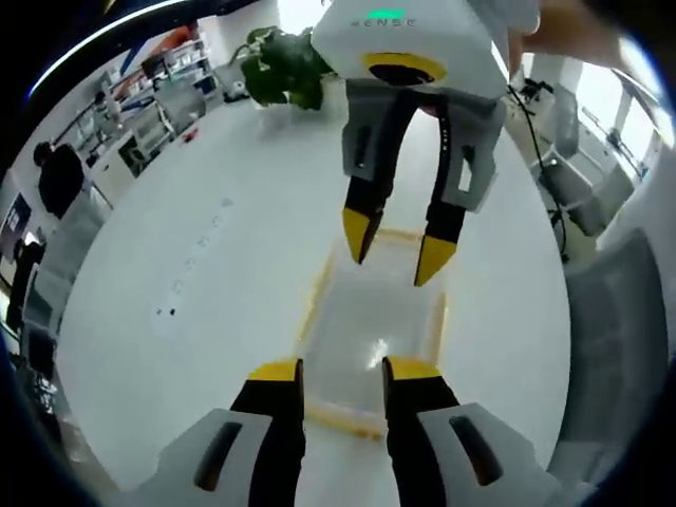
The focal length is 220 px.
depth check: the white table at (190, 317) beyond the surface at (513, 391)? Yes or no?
Yes
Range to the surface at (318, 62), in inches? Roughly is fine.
Around 14 inches
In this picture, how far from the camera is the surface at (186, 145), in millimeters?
Around 561 millimeters
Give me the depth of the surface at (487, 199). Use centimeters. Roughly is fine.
Around 32 centimeters
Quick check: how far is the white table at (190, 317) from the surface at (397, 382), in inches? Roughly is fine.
Around 11 inches
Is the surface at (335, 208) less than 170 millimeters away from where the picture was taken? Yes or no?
No
